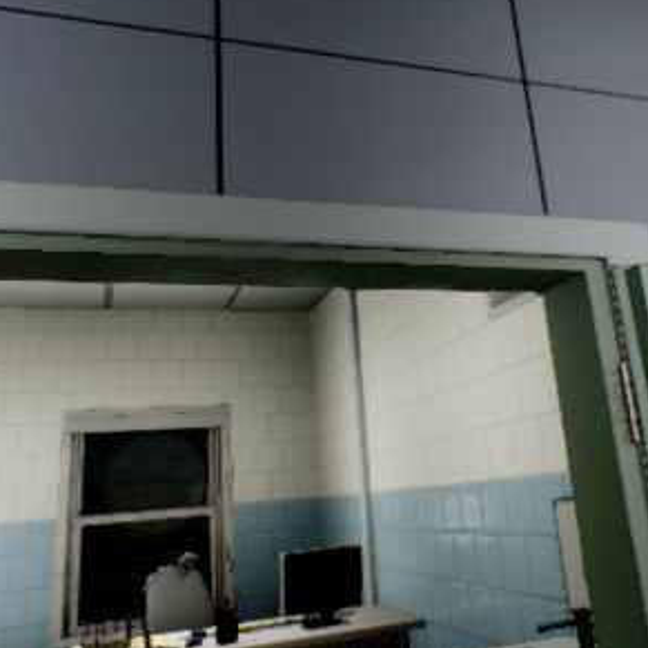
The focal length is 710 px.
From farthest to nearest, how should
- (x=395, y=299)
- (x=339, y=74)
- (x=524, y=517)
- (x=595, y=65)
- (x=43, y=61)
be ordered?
(x=395, y=299) → (x=524, y=517) → (x=595, y=65) → (x=339, y=74) → (x=43, y=61)

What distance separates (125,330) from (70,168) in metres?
5.07

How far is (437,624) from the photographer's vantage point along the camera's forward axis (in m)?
4.11

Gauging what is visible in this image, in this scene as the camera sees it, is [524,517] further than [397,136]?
Yes

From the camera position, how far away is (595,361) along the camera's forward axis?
1.70 meters

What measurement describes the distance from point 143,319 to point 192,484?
1.49m

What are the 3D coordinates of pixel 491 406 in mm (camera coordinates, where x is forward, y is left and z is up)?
(3507, -839, -394)

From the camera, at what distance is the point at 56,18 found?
153cm

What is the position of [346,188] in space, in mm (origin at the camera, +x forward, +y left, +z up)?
(1614, -57, 317)

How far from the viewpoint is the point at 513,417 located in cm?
330

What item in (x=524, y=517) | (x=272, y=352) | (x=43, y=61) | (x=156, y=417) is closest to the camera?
(x=43, y=61)

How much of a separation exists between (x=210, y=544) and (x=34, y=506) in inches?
55.9

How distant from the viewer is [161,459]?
6.38m

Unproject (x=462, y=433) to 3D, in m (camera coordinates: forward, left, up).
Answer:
(3.81, -0.75, -0.57)

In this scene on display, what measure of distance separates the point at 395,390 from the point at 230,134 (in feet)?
11.0

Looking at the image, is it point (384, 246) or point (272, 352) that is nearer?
point (384, 246)

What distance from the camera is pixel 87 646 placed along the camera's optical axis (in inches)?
153

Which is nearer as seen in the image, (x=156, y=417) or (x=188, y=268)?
(x=188, y=268)

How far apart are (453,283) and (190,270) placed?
2.14 ft

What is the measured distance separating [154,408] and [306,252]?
4.94 m

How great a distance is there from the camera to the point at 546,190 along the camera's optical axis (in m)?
1.77

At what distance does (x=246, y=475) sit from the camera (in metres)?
6.36

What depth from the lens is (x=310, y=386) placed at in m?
6.70
